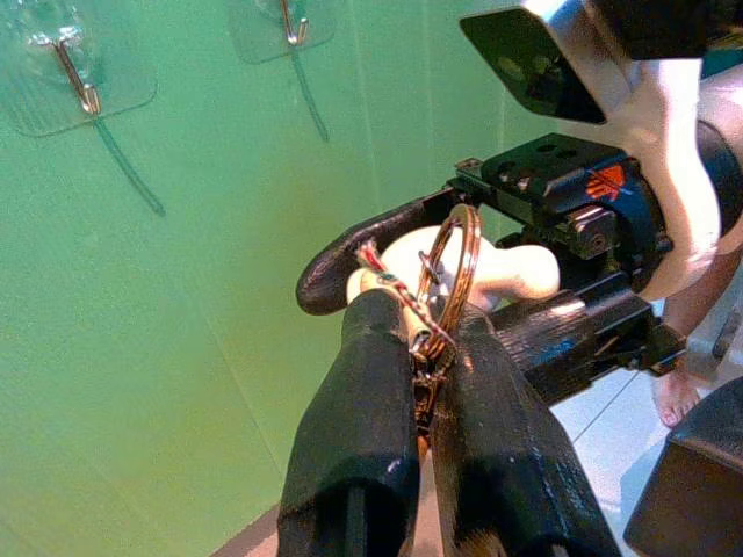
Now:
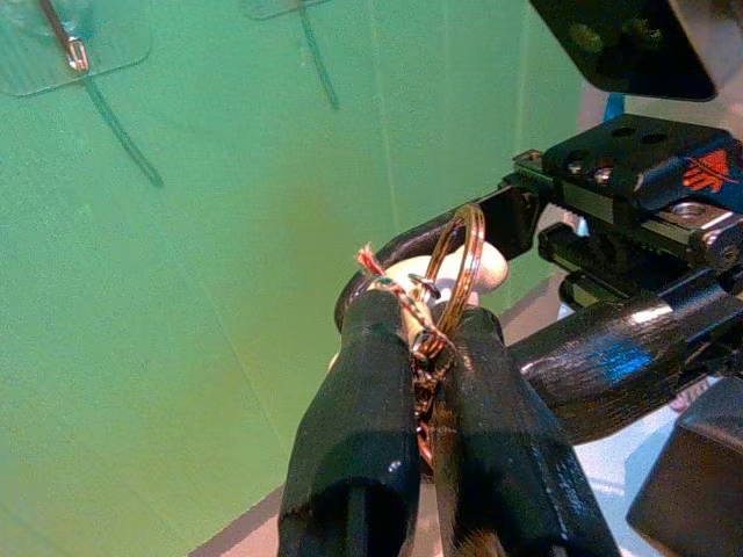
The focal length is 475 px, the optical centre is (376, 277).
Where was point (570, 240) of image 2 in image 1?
moved
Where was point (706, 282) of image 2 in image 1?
moved
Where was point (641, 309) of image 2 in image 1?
moved
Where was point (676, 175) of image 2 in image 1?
moved
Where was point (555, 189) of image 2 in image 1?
moved
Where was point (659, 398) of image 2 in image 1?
moved
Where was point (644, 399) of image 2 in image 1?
moved
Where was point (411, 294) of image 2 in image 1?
moved
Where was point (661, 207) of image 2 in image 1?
moved
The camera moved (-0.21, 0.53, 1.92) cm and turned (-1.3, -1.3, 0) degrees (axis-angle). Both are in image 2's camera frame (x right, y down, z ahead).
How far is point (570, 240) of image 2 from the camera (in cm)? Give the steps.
In image 1: it moved, so can't triangulate
Estimated depth ≈ 14.5 cm
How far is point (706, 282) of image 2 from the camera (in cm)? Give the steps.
In image 1: it moved, so can't triangulate
Estimated depth ≈ 10.1 cm
